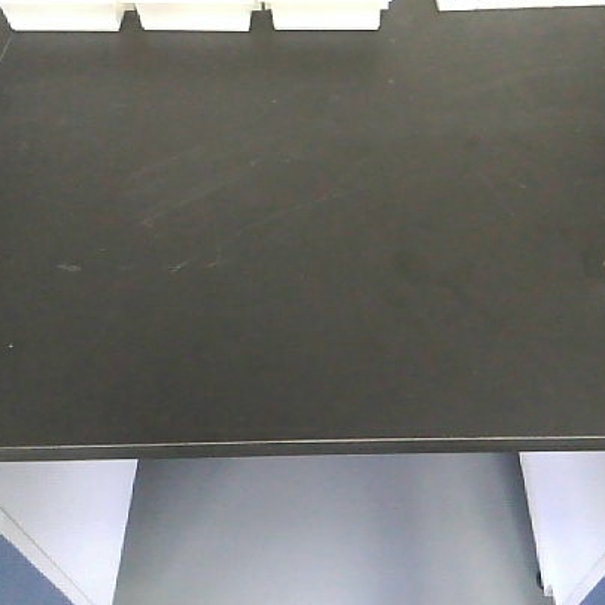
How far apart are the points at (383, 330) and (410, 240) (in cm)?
10.6
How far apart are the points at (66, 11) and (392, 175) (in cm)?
45.6
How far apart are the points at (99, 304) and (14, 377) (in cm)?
9.0
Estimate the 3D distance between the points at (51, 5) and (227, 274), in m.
0.443
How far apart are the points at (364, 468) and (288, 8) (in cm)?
83.5
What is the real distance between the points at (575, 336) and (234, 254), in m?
0.310
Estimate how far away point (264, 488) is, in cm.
132.5
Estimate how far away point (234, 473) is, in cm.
135.3
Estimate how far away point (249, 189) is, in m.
0.725
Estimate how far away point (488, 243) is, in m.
0.683
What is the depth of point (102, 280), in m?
0.658
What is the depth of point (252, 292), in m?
0.644
